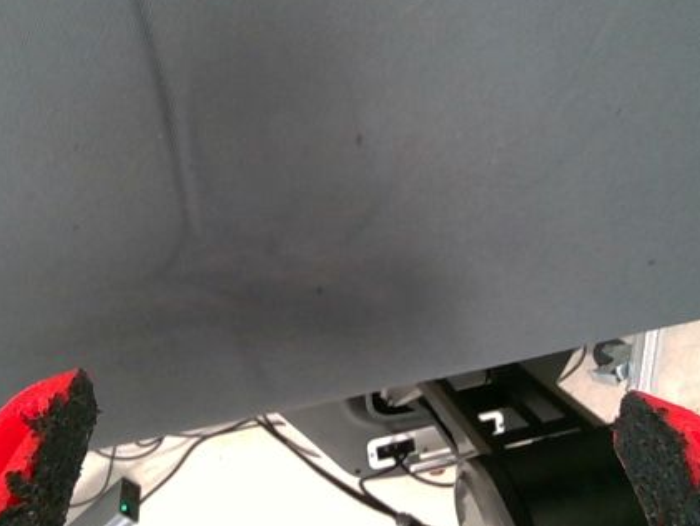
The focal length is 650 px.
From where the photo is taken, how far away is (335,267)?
0.175 m

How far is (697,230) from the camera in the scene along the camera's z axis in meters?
0.194

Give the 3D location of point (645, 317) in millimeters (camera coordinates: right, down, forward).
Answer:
(89, 16, 203)

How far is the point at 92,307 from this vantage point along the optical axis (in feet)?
0.541

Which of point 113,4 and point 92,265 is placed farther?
point 92,265

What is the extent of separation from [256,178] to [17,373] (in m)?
0.085

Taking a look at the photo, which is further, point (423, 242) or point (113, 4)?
point (423, 242)

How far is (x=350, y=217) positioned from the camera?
0.170m

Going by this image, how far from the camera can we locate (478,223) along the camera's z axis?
17.8cm

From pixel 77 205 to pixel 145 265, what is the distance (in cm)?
2.3

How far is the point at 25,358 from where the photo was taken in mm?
167

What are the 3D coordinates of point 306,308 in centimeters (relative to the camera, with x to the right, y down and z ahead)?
(-1.2, 1.3, 17.9)

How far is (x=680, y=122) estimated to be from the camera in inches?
7.00

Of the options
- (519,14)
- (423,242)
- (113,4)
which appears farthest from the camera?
(423,242)

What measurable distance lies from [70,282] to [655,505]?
0.135 metres

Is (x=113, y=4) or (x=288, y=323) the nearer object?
(x=113, y=4)

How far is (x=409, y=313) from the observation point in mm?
186

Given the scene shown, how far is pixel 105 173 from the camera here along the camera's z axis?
151 mm

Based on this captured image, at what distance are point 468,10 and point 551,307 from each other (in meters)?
0.089

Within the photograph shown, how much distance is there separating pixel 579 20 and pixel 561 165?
0.121 ft

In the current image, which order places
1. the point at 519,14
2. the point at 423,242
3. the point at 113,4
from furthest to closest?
the point at 423,242 > the point at 519,14 > the point at 113,4

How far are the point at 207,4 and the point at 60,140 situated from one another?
0.046m

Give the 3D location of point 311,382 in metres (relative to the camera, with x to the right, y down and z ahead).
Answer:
(-0.011, 0.035, 0.189)
